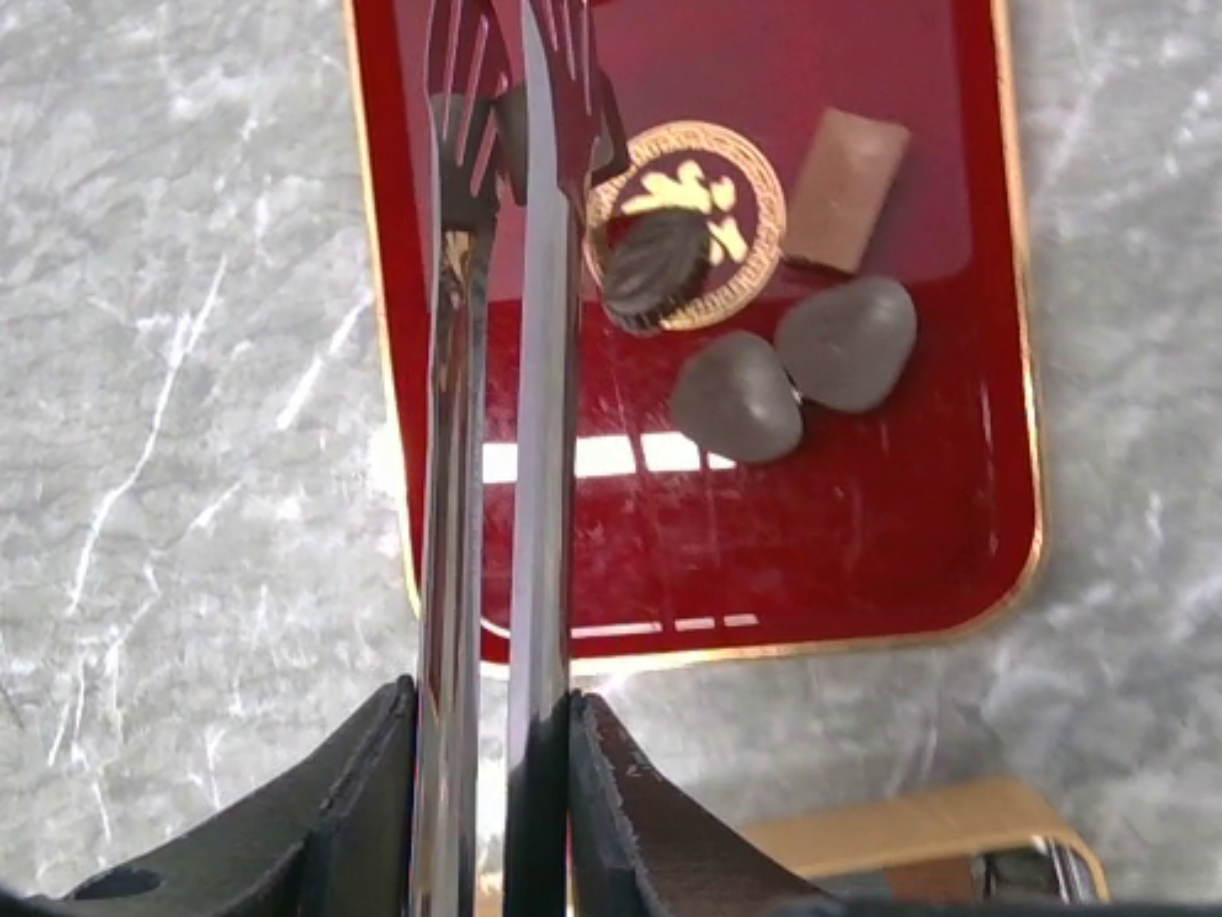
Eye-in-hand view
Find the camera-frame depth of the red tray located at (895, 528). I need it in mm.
Close to 258 mm.
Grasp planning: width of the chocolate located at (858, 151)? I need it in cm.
2.1 cm, roughly.
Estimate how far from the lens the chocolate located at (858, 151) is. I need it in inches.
Around 9.3 in.
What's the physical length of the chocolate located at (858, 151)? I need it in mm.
I'd say 36 mm.
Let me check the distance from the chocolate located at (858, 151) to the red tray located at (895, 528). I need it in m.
They're about 0.096 m apart.
